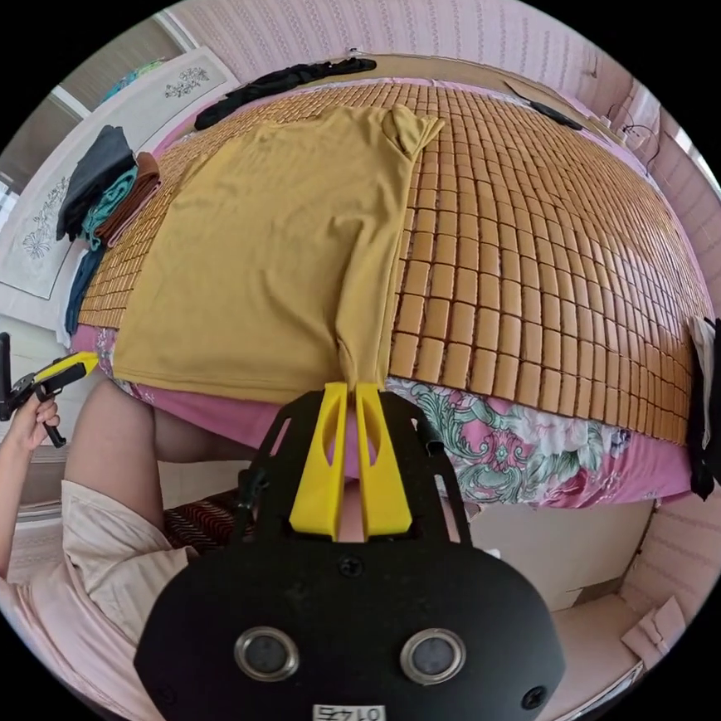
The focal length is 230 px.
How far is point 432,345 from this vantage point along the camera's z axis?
202 millimetres

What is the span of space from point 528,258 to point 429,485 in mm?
269

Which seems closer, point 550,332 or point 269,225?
point 550,332

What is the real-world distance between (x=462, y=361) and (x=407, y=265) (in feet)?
0.364

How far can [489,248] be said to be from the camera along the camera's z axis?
216 mm

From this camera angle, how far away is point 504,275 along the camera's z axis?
210mm

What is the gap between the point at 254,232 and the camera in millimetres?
267

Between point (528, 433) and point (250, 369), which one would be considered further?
point (250, 369)

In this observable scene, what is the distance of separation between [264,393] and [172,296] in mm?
224

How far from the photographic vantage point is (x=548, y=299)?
0.644ft

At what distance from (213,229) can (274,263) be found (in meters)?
0.158

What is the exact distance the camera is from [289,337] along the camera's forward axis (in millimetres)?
222

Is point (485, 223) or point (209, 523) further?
point (209, 523)

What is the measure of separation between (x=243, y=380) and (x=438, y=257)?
0.781 feet

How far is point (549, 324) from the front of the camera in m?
0.191

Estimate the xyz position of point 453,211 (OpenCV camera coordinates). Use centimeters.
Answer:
(10.9, -17.6, 23.3)

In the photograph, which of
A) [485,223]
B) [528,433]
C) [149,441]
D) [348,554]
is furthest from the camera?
[149,441]

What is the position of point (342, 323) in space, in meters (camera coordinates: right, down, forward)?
(-0.016, -0.032, 0.200)

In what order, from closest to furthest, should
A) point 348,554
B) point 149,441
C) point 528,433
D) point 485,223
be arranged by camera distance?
1. point 348,554
2. point 528,433
3. point 485,223
4. point 149,441

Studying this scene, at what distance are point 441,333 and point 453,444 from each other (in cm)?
10.0

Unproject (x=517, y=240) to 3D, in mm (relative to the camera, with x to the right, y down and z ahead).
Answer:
(182, -144, 219)

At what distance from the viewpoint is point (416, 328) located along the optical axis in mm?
208

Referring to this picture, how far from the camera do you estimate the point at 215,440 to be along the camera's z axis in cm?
51.0
